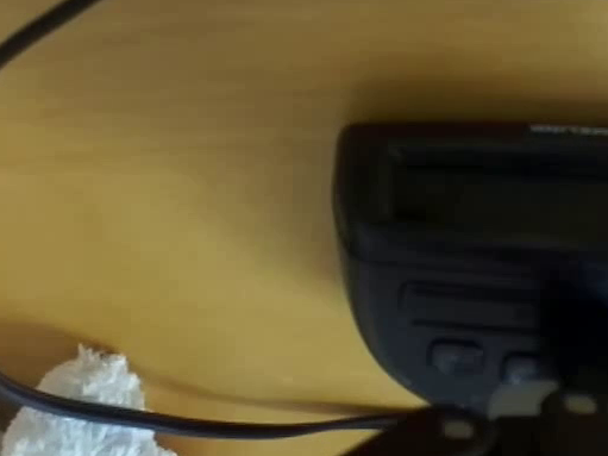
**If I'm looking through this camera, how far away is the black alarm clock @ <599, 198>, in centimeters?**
16.8

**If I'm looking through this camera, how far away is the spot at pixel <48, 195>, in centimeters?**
21.8

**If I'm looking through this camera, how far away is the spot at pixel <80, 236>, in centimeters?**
22.3

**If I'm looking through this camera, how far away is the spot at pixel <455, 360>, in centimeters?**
17.7

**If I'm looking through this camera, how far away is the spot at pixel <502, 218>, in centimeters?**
16.6

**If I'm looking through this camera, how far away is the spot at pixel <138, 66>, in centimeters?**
19.7

